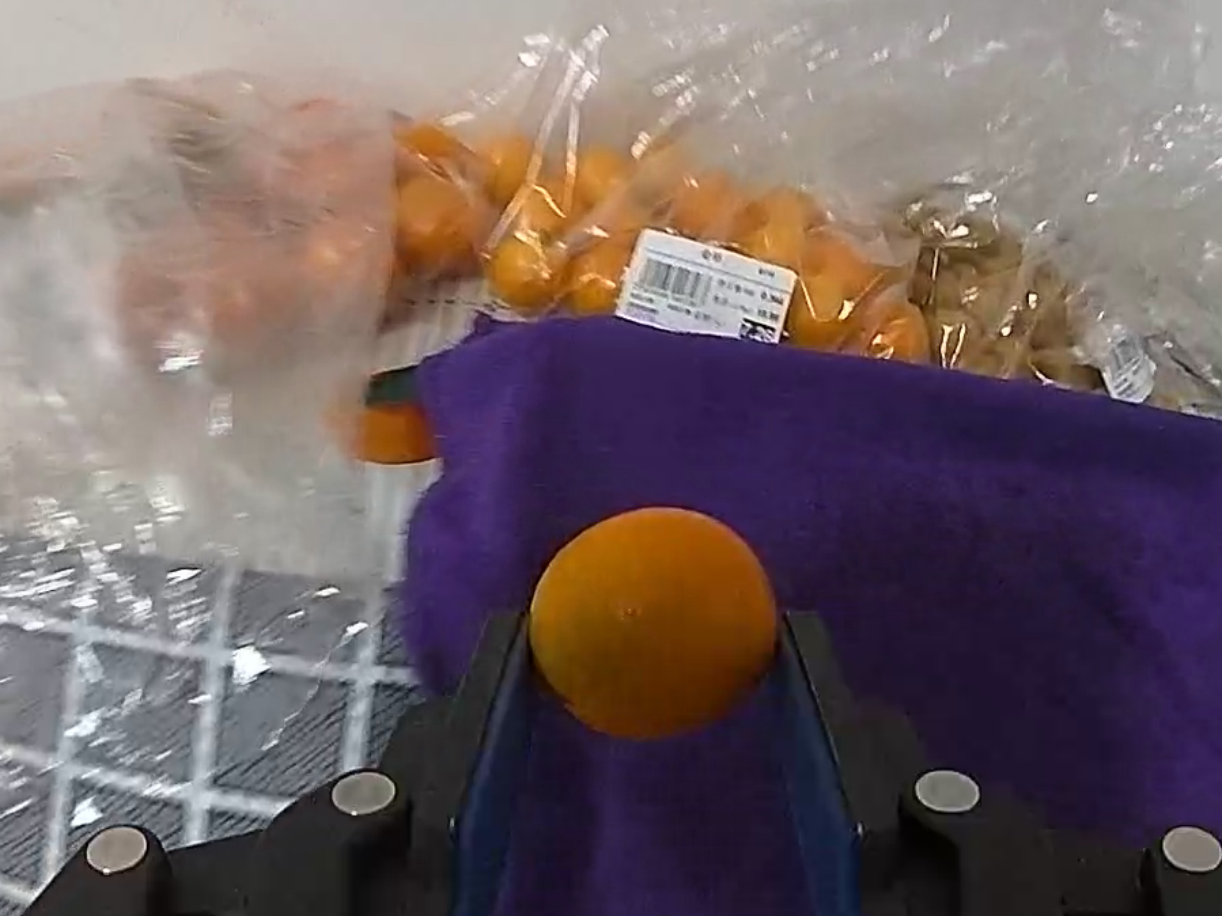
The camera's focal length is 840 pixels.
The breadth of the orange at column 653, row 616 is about 3.2 cm.
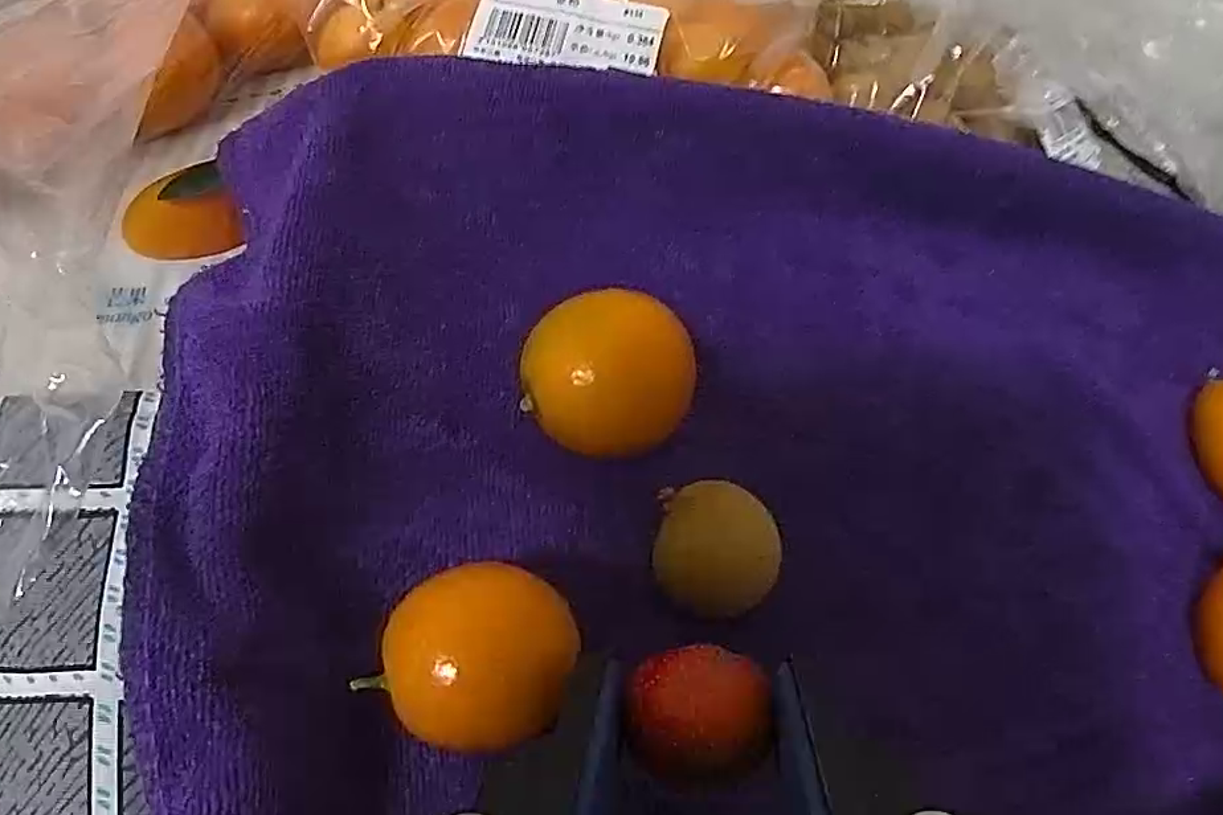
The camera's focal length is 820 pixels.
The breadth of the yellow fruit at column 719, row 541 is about 2.3 cm.
